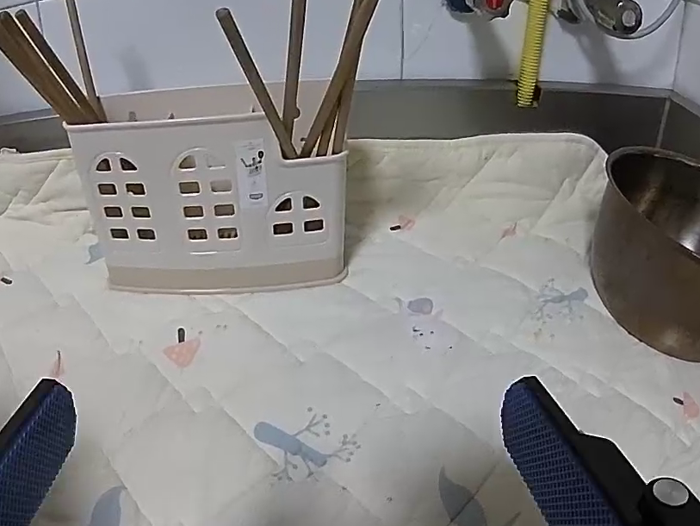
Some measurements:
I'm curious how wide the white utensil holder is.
7 in.

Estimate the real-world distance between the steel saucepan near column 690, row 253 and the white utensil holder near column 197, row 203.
13 in.

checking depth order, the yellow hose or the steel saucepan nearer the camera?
The steel saucepan.

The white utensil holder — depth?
14 in.

